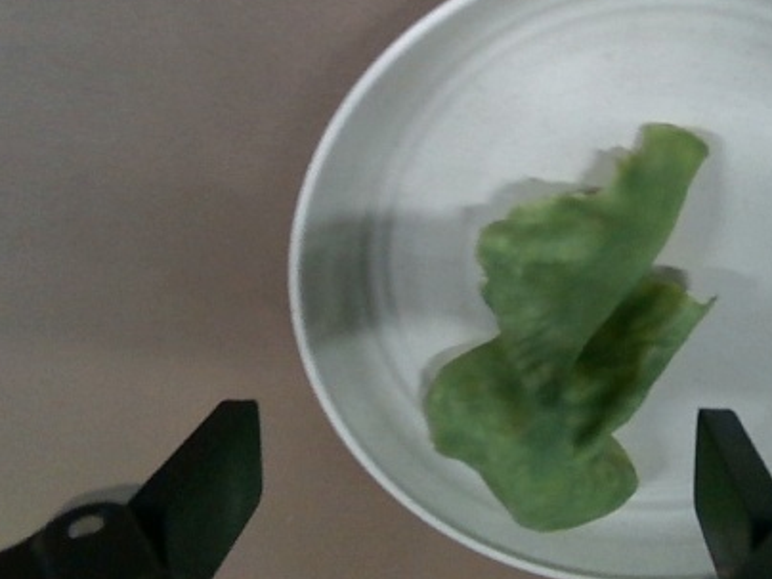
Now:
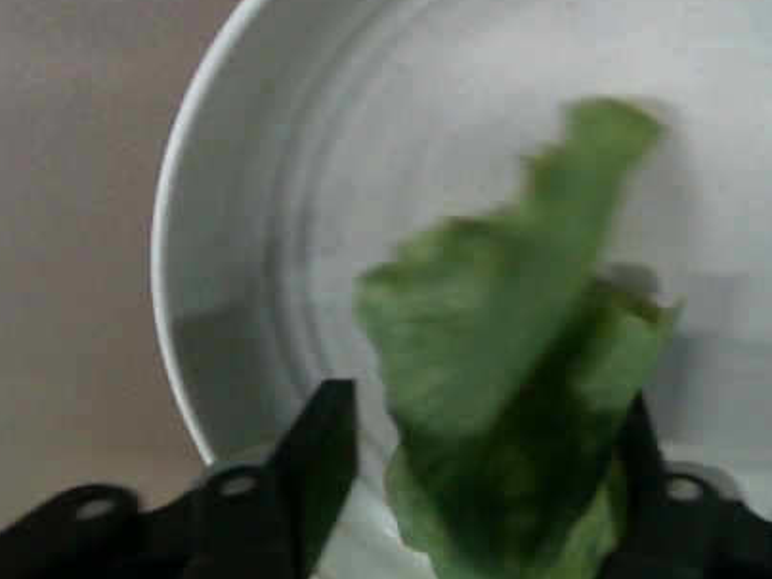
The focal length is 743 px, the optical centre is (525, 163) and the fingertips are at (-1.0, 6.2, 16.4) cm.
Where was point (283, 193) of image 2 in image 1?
[384, 174]
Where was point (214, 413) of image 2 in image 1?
[315, 315]
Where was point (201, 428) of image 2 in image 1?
[303, 322]
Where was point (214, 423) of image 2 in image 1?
[314, 322]
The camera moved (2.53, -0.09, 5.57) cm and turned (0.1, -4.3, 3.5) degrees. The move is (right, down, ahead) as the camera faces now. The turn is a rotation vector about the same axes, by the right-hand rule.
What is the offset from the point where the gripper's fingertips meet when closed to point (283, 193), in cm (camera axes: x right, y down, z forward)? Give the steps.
Match in image 1: (384, 174)
Lens distortion: small
Without the rotation = (384, 174) rotated by (-0.1, 4.3, -3.5) degrees = (442, 182)
Shift in x = 442 - 283 = 159 px
Pixels from centre = 442 - 525 = -83 px
Depth = (focal length * move right - pixels from centre * move ahead) / shift = (743 * 2.53 - (-83) * 5.57) / 159 = (1879.79 - (-462.31)) / 159 = 2342.1 / 159 = 14.7 cm
Right of the camera = (x - centre x) * depth / focal length = (283 - 525) * 14.7 / 743 = -4.8 cm
Down from the camera = (y - centre y) * depth / focal length = (193 - 163) * 14.7 / 743 = 0.6 cm
From the fingertips = (right, down, depth) - fingertips = (-4.8, 0.6, 14.7) - (-1.0, 6.2, 16.4) = (-3.8, -5.6, -1.7) cm
Between the fingers? no
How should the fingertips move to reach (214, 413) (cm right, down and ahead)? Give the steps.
Match in image 1: (315, 315)
Lens distortion: small
Without the rotation = (315, 315) rotated by (-0.1, 4.3, -3.5) degrees = (383, 324)
Shift in x = 383 - 214 = 169 px
Pixels from centre = 383 - 525 = -142 px
Depth = (focal length * move right - pixels from centre * move ahead) / shift = (743 * 2.53 - (-142) * 5.57) / 169 = (1879.79 - (-790.94)) / 169 = 2670.73 / 169 = 15.8 cm
Right of the camera = (x - centre x) * depth / focal length = (214 - 525) * 15.8 / 743 = -6.6 cm
Down from the camera = (y - centre y) * depth / focal length = (413 - 163) * 15.8 / 743 = 5.3 cm
From the fingertips = (right, down, depth) - fingertips = (-6.6, 5.3, 15.8) - (-1.0, 6.2, 16.4) = (-5.6, -0.9, -0.6) cm
Between the fingers? no
